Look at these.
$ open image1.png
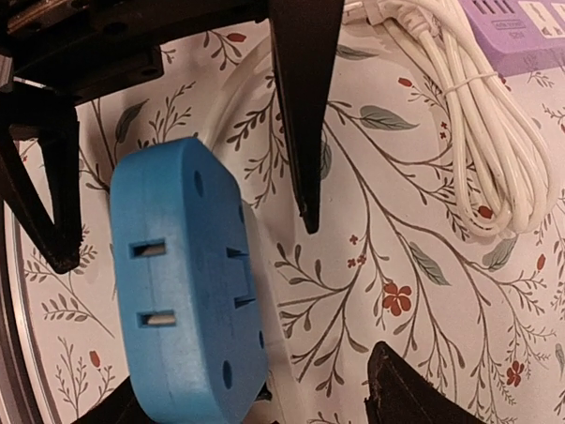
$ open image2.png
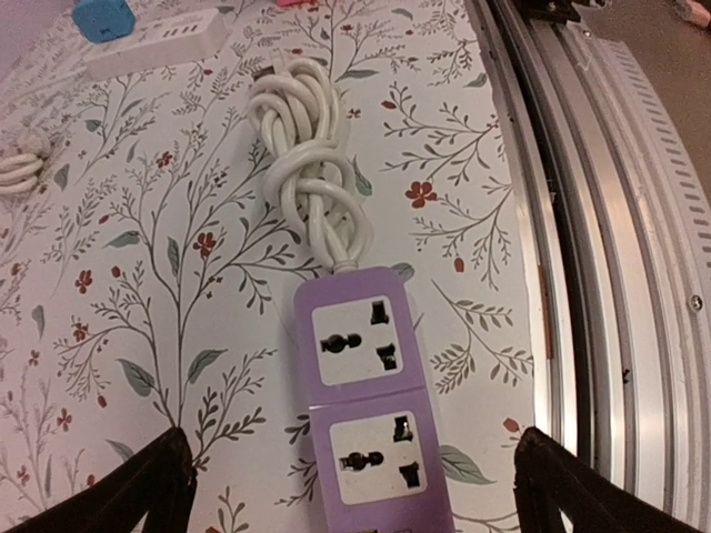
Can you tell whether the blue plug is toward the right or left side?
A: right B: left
B
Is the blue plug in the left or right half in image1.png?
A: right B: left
B
